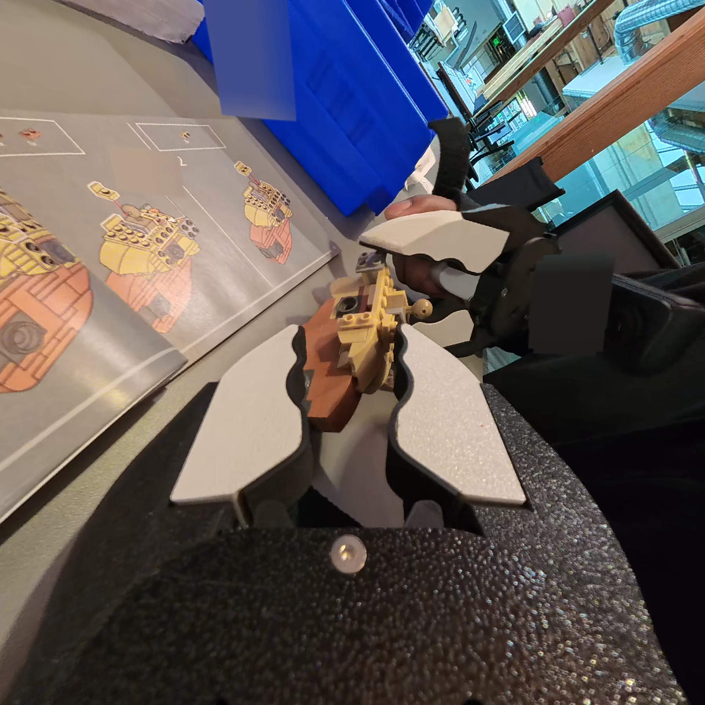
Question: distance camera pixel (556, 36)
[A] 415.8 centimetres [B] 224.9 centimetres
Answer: [A]

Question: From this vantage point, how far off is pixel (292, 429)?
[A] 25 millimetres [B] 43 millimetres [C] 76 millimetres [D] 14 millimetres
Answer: [C]

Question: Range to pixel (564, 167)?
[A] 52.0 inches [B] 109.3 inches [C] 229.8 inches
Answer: [A]

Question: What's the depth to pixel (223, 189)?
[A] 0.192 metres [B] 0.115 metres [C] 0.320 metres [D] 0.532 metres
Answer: [A]

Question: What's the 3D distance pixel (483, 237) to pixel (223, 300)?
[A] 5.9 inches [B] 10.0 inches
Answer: [A]

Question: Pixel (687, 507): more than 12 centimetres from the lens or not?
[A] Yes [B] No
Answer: [A]

